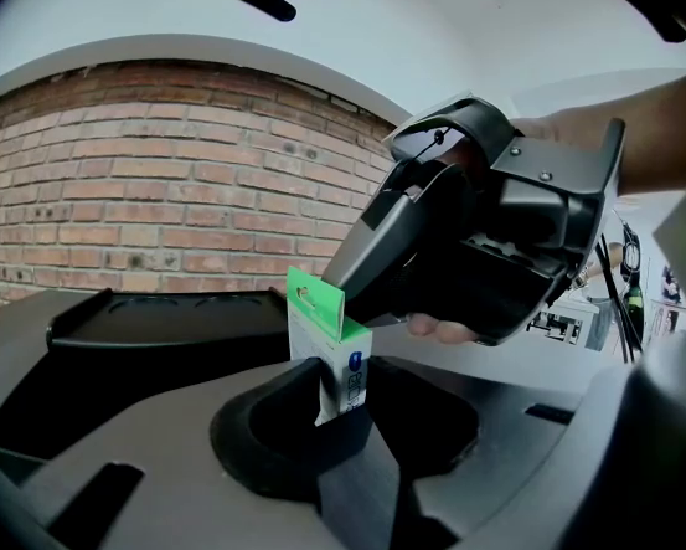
(1) Which sits closer to the camera, the point at x=233, y=322 or the point at x=347, y=116, in this frame?
Solution: the point at x=233, y=322
(2) Looking at this photo, is the point at x=213, y=304 or the point at x=334, y=333 farther from where the picture was taken?
Solution: the point at x=213, y=304
(3) How far does the point at x=511, y=255 lie from the point of view of this shot in cm?
Solution: approximately 9.4cm
